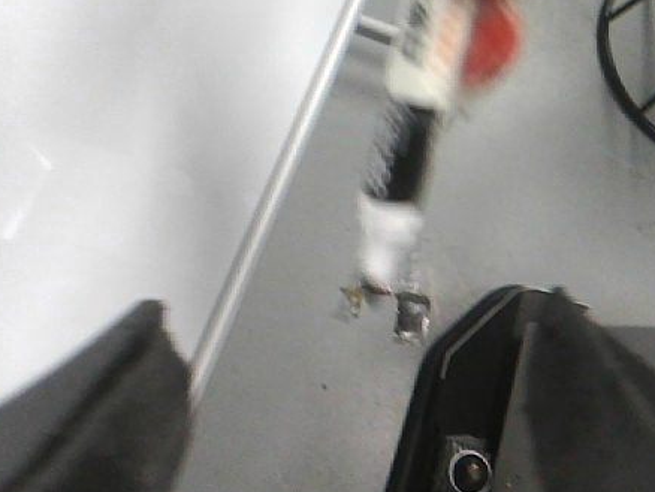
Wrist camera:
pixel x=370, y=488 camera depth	107.7 cm.
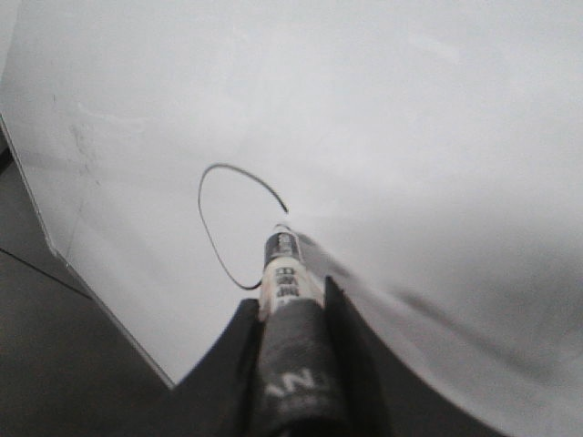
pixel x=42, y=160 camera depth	54.6 cm.
